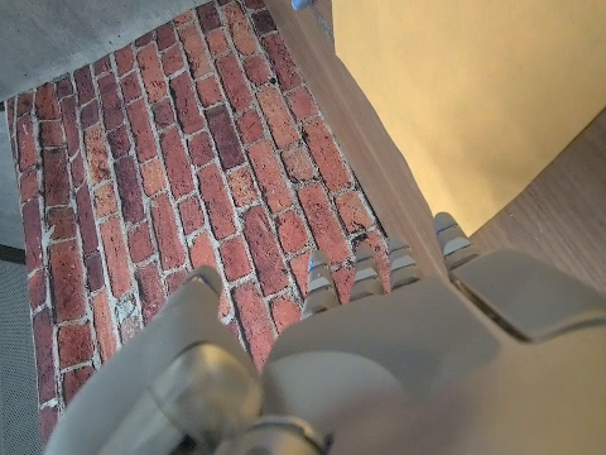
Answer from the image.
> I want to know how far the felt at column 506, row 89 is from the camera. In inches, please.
6.1 inches
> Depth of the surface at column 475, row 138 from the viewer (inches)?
7.7 inches
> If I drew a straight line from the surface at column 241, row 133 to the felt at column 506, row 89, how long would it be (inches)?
25.2 inches
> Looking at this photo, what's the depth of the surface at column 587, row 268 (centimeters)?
14.6 centimeters
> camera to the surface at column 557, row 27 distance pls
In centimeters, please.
11.6 centimeters
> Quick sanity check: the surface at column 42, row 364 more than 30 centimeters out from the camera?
Yep
